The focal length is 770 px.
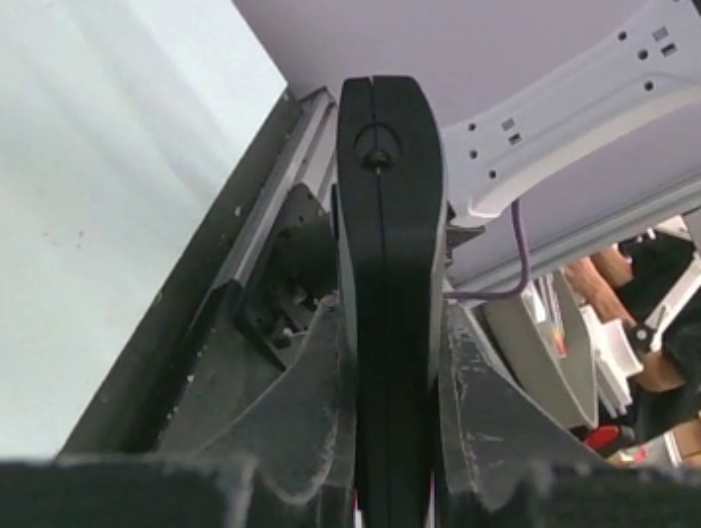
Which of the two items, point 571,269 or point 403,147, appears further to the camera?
point 571,269

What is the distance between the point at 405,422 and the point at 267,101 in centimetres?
64.1

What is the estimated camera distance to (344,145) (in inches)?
3.83

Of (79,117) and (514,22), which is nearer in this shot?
(79,117)

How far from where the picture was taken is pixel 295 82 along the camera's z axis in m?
0.839

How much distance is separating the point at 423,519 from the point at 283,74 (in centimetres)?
77.1

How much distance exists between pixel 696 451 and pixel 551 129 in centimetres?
425.3

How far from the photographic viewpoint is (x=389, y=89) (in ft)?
0.331

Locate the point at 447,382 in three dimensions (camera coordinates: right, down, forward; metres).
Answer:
(0.013, 0.015, 0.100)

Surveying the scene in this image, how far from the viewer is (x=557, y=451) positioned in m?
0.078

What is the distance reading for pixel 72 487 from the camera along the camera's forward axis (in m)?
0.036

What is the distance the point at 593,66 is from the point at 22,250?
1.068 ft

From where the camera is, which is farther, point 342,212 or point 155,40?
point 155,40

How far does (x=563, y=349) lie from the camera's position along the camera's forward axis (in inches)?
47.23

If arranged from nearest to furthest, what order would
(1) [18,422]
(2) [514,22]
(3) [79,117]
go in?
(1) [18,422]
(3) [79,117]
(2) [514,22]

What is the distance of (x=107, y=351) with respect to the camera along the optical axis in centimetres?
40.7

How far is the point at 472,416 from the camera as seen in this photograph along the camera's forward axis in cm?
9.0

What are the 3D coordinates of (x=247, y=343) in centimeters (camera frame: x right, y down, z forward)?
(-6.5, 5.0, 51.1)

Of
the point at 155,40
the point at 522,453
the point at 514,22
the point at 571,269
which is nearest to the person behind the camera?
the point at 522,453

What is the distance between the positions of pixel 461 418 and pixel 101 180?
40.4cm

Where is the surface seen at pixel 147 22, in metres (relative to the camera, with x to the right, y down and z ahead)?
(-0.152, -0.181, 0.577)

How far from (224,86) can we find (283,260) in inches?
6.71

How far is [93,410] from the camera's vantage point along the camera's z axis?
388 millimetres
